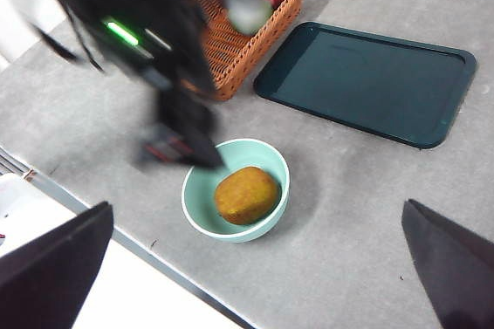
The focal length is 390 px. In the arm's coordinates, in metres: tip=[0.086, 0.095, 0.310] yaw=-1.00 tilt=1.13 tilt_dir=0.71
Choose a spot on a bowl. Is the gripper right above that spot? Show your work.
Bowl: at (200, 206)
Going straight down, the gripper lands: below the image
Error right in the image ≈ -0.142 m
Error up in the image ≈ 0.164 m
Image right, in the arm's axes = (cos(yaw), sin(yaw)) = (cos(-1.00), sin(-1.00)) = (0.540, -0.841)
Image up, in the arm's axes = (-sin(yaw), cos(yaw)) = (0.841, 0.540)
Move = error right · image right + error up · image up = -0.142 · (0.540, -0.841) + 0.164 · (0.841, 0.540) = (0.061, 0.208) m
New position = tip + move = (0.086, 0.095) + (0.061, 0.208) = (0.147, 0.303) m
Distance to move = √(0.061² + 0.208²) = 0.217 m
Lined up (within 0.02 m)? 0.217 ≥ 0.02, so no
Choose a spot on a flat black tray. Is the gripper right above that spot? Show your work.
Flat black tray: at (368, 79)
Going straight down, the gripper lands: below the image
Error right in the image ≈ 0.073 m
Error up in the image ≈ 0.338 m
Image right, in the arm's axes = (cos(yaw), sin(yaw)) = (cos(-1.00), sin(-1.00)) = (0.540, -0.841)
Image up, in the arm's axes = (-sin(yaw), cos(yaw)) = (0.841, 0.540)
Move = error right · image right + error up · image up = 0.073 · (0.540, -0.841) + 0.338 · (0.841, 0.540) = (0.324, 0.121) m
New position = tip + move = (0.086, 0.095) + (0.324, 0.121) = (0.410, 0.216) m
Distance to move = √(0.324² + 0.121²) = 0.346 m
Lined up (within 0.02 m)? 0.346 ≥ 0.02, so no
